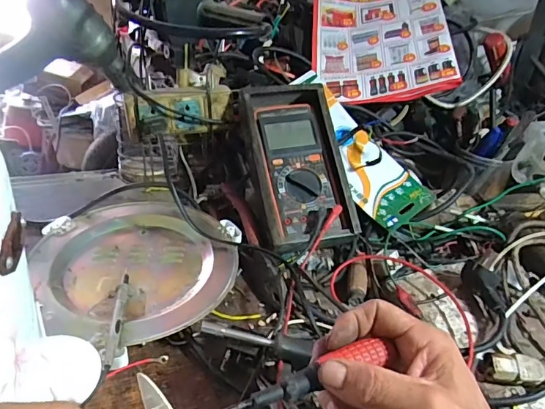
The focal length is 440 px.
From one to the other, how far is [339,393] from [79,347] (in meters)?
0.206

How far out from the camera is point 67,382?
0.319 m

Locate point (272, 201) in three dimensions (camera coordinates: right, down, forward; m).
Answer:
(0.000, -0.003, 0.503)

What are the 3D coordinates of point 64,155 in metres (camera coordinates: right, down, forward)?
(-0.933, -0.221, 1.963)

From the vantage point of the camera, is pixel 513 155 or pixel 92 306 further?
pixel 513 155

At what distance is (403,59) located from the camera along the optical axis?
0.681m

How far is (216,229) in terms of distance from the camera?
504 mm

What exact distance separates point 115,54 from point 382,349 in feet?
1.522

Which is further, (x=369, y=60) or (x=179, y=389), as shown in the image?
(x=369, y=60)

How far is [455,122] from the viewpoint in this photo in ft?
2.443

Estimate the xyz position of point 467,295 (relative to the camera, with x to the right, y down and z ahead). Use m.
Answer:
(0.207, 0.097, 0.465)

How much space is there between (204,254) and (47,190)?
26.9 centimetres

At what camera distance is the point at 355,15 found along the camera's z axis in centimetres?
77.5

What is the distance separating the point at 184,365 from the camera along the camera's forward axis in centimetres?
38.3

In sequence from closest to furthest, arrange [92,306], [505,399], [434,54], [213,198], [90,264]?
[505,399], [92,306], [90,264], [213,198], [434,54]

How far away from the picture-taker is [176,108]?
544 mm

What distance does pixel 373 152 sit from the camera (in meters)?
0.590

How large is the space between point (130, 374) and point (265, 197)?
229 mm

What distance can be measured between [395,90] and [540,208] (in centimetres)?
25.4

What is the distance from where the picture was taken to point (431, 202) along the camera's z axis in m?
0.577

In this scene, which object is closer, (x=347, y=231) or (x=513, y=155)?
(x=347, y=231)

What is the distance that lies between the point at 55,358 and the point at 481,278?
39.8 centimetres

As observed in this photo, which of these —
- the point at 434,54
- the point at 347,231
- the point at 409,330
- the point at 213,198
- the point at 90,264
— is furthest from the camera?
the point at 434,54
